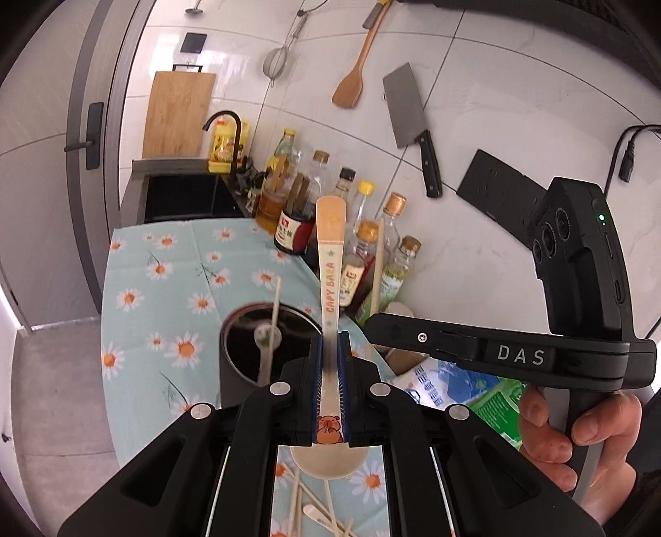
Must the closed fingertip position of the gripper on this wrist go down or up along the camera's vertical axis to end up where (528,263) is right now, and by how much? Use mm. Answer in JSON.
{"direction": "up", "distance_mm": 54}

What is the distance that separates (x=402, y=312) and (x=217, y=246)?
0.437 metres

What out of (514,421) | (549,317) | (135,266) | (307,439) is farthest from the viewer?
(135,266)

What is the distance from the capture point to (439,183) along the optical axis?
1.277ft

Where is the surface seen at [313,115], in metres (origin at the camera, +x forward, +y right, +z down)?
(0.638, -0.053, -0.470)

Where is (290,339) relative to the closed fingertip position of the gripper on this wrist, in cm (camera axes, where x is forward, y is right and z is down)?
(14.8, -4.7, 3.6)

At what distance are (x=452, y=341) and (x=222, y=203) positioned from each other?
3.288 feet

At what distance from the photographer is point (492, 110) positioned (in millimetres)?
286

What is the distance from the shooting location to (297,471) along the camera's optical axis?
0.253 meters

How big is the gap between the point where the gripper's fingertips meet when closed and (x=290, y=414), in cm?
6.0

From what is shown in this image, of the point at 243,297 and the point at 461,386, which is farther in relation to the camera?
the point at 243,297

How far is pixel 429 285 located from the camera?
0.445 metres

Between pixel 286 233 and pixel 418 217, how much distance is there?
0.316 m

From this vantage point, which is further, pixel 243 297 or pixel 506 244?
pixel 243 297

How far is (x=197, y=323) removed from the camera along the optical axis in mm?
384

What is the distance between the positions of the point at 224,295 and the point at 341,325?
236 mm

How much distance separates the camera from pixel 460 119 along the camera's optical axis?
0.336m

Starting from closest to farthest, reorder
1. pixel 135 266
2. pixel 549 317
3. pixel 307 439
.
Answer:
pixel 307 439, pixel 549 317, pixel 135 266

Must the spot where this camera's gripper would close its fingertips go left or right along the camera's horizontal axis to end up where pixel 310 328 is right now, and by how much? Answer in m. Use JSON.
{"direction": "left", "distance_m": 0.023}

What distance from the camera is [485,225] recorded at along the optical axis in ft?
1.136

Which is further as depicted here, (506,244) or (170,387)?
(506,244)

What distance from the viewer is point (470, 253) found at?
0.374 meters

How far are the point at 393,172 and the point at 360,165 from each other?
3.90 inches

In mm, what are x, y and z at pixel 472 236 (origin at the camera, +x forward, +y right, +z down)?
(367, 228, -64)

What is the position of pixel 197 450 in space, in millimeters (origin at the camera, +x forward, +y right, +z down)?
(49, -36, 46)

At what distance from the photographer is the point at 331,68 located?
0.546m

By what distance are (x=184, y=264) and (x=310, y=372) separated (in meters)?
0.495
